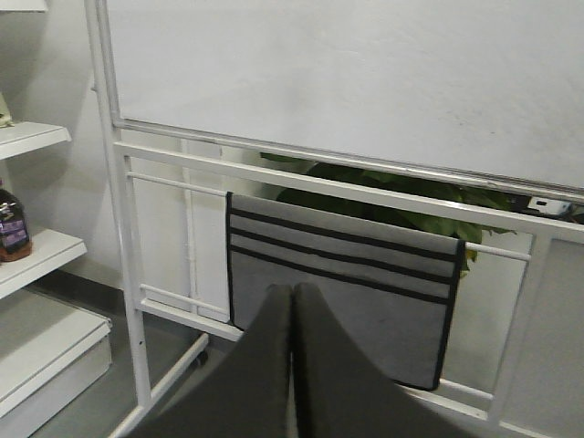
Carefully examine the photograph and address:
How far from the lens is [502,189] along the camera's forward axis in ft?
2.015

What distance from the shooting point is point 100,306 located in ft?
5.418

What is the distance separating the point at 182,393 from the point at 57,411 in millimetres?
331

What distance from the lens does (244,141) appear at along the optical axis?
0.753 m

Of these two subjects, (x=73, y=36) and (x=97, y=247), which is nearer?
(x=73, y=36)

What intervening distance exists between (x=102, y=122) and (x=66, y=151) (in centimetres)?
68.2

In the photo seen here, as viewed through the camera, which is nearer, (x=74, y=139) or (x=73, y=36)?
(x=73, y=36)

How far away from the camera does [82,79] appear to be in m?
1.302

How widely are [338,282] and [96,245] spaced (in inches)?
42.67

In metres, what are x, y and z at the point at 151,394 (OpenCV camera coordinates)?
(-0.356, 0.490, 1.181)

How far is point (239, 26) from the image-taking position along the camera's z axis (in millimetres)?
681

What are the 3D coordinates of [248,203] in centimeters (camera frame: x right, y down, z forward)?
(-7.2, -0.3, 79.6)

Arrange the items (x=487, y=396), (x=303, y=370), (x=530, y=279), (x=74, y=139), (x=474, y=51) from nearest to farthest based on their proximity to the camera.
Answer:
(x=303, y=370) < (x=474, y=51) < (x=530, y=279) < (x=487, y=396) < (x=74, y=139)

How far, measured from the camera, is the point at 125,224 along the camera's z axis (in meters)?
0.945

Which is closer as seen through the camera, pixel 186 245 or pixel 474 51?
pixel 474 51

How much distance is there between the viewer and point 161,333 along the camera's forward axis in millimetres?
1557

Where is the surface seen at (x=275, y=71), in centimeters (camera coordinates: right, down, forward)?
(-2.2, -20.3, 68.6)

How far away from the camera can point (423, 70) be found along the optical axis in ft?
1.974

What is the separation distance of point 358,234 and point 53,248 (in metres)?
0.855

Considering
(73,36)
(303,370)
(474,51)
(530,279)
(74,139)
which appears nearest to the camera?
(303,370)

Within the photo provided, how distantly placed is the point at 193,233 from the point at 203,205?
0.105 metres

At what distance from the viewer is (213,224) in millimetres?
1295

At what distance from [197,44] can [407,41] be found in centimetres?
32.9
